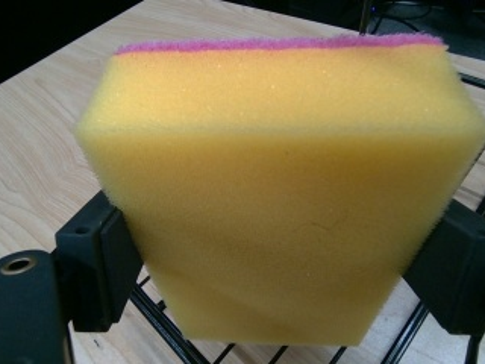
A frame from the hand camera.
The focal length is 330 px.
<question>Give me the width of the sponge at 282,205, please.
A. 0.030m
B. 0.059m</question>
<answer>B</answer>
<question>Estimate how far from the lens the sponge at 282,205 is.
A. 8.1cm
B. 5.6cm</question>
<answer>B</answer>
